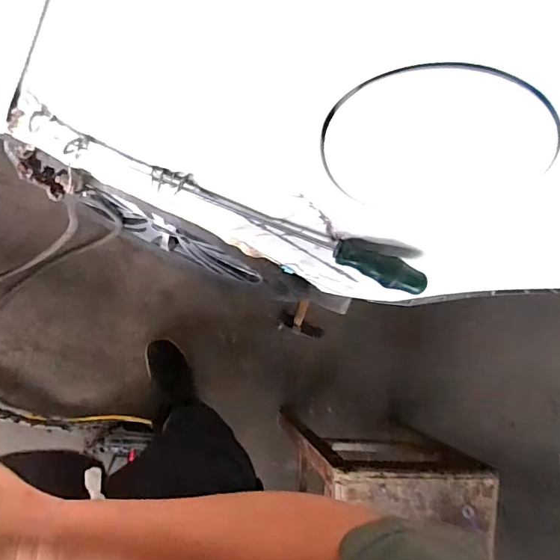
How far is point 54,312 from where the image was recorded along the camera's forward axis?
4.336 ft

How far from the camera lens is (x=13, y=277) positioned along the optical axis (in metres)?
1.220

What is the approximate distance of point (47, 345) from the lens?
1323mm

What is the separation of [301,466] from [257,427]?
0.719 ft

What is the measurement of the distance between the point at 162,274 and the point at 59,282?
309 mm

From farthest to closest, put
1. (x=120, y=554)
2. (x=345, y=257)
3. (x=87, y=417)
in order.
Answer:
(x=87, y=417), (x=345, y=257), (x=120, y=554)

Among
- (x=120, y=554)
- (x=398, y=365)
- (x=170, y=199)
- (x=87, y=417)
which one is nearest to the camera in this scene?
(x=120, y=554)

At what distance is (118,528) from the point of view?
287 mm

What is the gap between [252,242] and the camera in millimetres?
574

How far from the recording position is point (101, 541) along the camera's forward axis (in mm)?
281

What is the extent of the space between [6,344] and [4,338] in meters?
0.019

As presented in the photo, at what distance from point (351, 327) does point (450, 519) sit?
24.73 inches

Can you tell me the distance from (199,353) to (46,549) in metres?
1.133

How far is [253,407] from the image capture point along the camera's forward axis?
139.4 cm

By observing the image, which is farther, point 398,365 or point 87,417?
point 398,365

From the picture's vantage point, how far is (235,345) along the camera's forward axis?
1416mm

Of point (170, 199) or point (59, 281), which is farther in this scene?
point (59, 281)

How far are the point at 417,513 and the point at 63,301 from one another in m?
1.090

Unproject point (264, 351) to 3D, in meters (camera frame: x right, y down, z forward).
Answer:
(-0.052, 0.222, 1.425)

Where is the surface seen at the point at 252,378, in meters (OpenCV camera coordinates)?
(-0.088, 0.306, 1.411)

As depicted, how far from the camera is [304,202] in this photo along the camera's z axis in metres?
0.430

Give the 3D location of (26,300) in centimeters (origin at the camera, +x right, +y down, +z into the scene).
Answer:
(-76.6, 6.4, 130.2)
